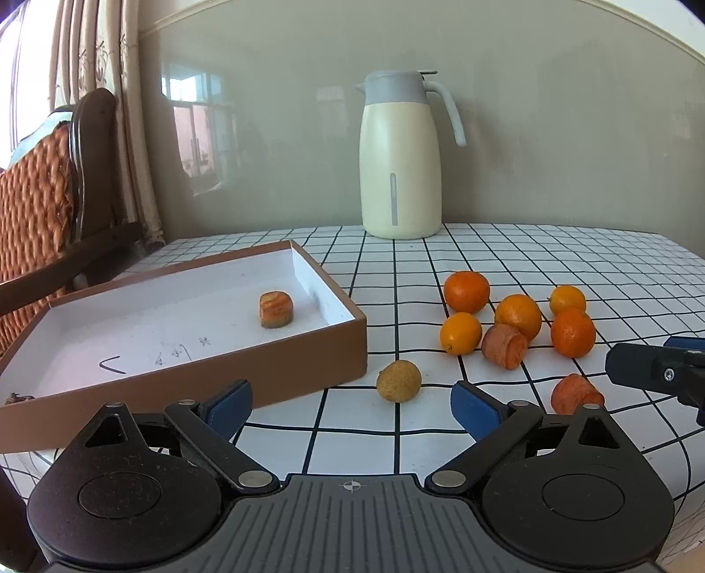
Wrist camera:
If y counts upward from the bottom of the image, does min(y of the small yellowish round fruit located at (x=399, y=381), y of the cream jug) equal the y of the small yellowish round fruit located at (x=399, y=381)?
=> yes
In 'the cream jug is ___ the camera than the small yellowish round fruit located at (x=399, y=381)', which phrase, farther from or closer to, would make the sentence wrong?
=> closer to
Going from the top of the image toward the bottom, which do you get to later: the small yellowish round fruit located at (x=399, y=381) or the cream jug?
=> the small yellowish round fruit
